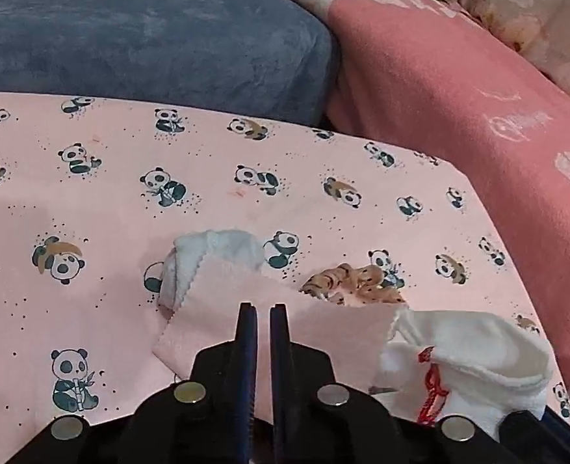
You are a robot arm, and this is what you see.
The camera's distance to the pink blanket at (518,126) comes out to 48.0 centimetres.
Going straight from the white knit cloth at (465,360) to the light blue cloth at (212,249) covers 13.1 centimetres.
The white knit cloth at (465,360) sits 13.7 centimetres from the camera.
Straight-line distance, the blue cushion at (103,27) to the pink blanket at (518,126): 56.0 centimetres.
In this photo, of the blue cushion at (103,27) and the spot at (294,56), the one closer to the camera is the blue cushion at (103,27).
From where the picture was taken, the thin pink cloth at (207,334) is about 19.0 centimetres away.
